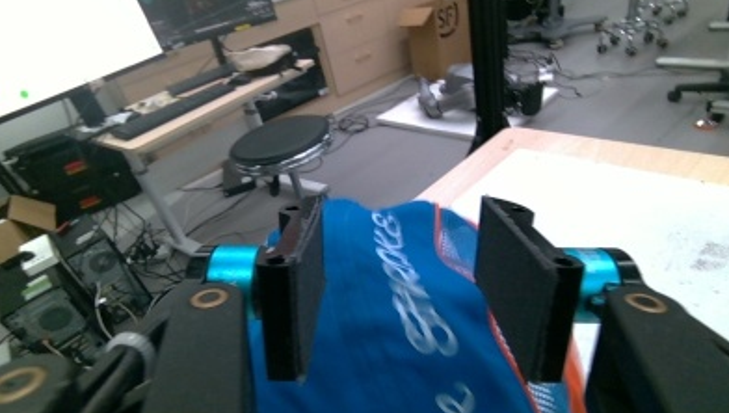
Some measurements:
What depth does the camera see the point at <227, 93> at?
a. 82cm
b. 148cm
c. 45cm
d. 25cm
b.

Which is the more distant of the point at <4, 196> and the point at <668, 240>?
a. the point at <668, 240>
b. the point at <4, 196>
b.

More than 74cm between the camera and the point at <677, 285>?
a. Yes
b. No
b.

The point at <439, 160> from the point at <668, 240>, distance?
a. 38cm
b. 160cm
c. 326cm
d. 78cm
b.

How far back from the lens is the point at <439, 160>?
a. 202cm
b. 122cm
a.

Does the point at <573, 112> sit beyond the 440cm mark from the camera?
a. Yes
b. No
b.

